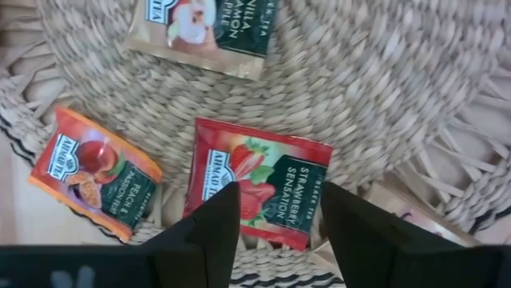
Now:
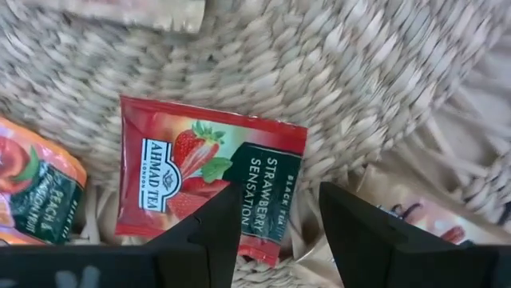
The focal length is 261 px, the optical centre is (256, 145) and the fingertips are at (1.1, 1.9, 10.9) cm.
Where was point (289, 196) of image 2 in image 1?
[317, 197]
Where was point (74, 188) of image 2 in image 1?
[149, 183]
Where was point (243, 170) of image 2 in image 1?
[281, 175]
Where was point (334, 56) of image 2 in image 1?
[352, 101]
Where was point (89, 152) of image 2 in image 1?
[160, 157]
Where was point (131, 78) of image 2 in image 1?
[199, 105]
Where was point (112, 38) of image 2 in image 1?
[190, 76]
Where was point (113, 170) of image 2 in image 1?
[178, 172]
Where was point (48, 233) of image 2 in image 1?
[124, 215]
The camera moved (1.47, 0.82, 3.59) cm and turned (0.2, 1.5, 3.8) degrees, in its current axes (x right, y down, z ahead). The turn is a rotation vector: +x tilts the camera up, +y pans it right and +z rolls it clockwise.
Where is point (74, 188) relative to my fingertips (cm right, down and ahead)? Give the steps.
Same point in image 1: (149, 183)
Lens distortion: small
Corrected for the turn = (149, 183) rotated by (-0.2, -1.5, -3.8) degrees = (144, 192)
Disparity in x = 144 - 74 = 70 px
Pixels from centre = 144 - 256 = -112 px
Depth = (focal length * move right - pixels from centre * move ahead) / disparity = (261 * 1.47 - (-112) * 3.59) / 70 = (383.67 - (-402.08)) / 70 = 785.75 / 70 = 11.2 cm
Right of the camera = (x - centre x) * depth / focal length = (74 - 256) * 11.2 / 261 = -7.8 cm
Down from the camera = (y - centre y) * depth / focal length = (188 - 145) * 11.2 / 261 = 1.8 cm
Offset = (right, down, depth) - fingertips = (-7.8, 1.8, 11.2) - (1.1, 1.9, 10.9) = (-8.9, -0.1, 0.3) cm
Would the fingertips close on that exact spot? no
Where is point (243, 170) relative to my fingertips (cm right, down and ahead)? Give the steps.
Same point in image 1: (281, 175)
Lens distortion: small
Corrected for the turn = (281, 175) rotated by (-0.2, -1.5, -3.8) degrees = (276, 174)
Disparity in x = 276 - 243 = 33 px
Pixels from centre = 276 - 256 = 20 px
Depth = (focal length * move right - pixels from centre * move ahead) / disparity = (261 * 1.47 - 20 * 3.59) / 33 = (383.67 - 71.8) / 33 = 311.87 / 33 = 9.5 cm
Right of the camera = (x - centre x) * depth / focal length = (243 - 256) * 9.5 / 261 = -0.5 cm
Down from the camera = (y - centre y) * depth / focal length = (170 - 145) * 9.5 / 261 = 0.9 cm
Offset = (right, down, depth) - fingertips = (-0.5, 0.9, 9.5) - (1.1, 1.9, 10.9) = (-1.6, -1.0, -1.4) cm
Would the fingertips close on that exact spot? maybe
